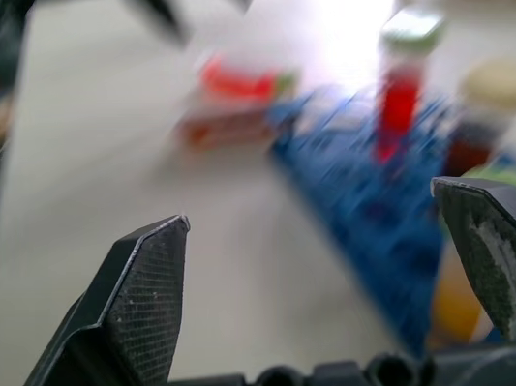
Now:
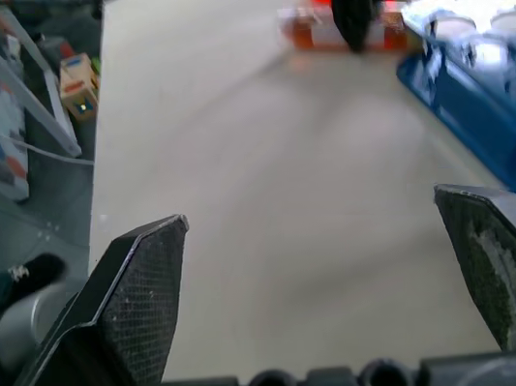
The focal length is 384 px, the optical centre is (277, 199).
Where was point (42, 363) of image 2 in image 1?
on the gripper
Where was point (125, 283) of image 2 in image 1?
on the gripper
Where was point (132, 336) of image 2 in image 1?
on the gripper
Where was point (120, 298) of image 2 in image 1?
on the gripper
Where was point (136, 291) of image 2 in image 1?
on the gripper
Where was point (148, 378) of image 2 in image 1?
on the gripper
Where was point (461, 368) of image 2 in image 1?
on the gripper
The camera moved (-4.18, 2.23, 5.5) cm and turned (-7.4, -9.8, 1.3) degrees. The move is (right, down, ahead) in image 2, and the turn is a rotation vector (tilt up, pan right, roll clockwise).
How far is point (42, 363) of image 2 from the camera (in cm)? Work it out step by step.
In image 1: it moves with the camera, so can't triangulate
Depth ≈ 5.5 cm
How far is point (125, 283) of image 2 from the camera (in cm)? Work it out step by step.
In image 1: it moves with the camera, so can't triangulate
Depth ≈ 6.9 cm
